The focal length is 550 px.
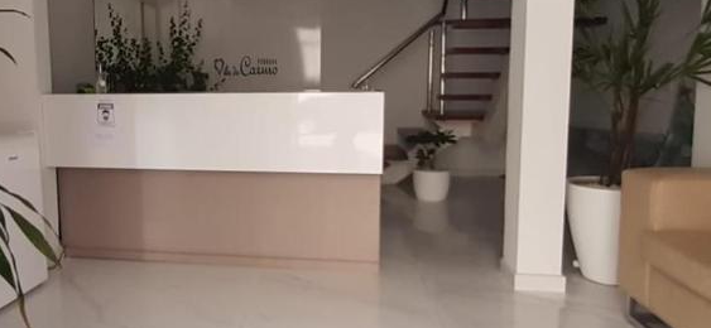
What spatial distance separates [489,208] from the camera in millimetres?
4595

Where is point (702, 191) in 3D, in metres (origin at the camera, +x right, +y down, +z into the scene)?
(1.20, 0.09, 2.21)

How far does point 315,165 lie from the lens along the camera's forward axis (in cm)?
274

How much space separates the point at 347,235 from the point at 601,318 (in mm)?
1146

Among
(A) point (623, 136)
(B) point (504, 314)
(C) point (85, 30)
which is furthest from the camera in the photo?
(C) point (85, 30)

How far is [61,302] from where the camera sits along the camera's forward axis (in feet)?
7.55

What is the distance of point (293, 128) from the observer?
2.69 meters

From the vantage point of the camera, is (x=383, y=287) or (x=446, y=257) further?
(x=446, y=257)

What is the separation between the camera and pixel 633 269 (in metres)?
2.33

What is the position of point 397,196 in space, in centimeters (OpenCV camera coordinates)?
(33, 28, 502)

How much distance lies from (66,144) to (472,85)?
4057mm

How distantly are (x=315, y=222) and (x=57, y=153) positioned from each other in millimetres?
1432

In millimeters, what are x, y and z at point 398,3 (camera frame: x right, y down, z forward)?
(437, -1802, 6260)

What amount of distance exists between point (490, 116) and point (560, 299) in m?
2.86

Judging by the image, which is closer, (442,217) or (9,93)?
(9,93)

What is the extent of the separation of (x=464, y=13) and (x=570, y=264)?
90.1 inches

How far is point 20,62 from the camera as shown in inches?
102

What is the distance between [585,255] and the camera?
2898 millimetres

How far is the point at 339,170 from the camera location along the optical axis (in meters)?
2.75

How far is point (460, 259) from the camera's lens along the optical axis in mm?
3190

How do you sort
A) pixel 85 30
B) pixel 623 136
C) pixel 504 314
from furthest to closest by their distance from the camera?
pixel 85 30 > pixel 623 136 > pixel 504 314

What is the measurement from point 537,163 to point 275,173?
1233 millimetres

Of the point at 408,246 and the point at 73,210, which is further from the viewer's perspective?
the point at 408,246
